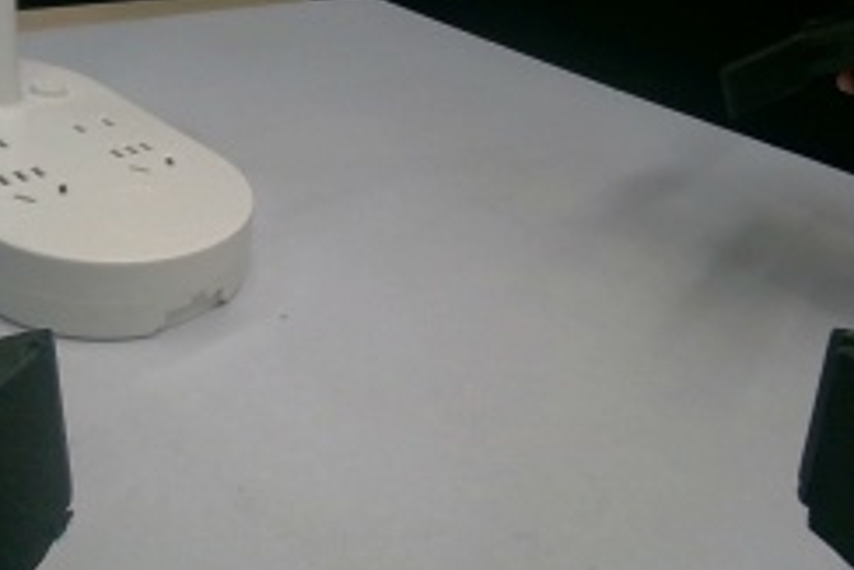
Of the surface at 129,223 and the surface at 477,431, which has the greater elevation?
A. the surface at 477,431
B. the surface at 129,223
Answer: B.
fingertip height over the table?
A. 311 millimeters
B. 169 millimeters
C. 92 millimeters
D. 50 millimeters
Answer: C.
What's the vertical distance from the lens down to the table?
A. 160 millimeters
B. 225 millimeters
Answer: A.
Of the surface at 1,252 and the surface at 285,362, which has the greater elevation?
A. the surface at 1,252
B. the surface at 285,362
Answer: A.
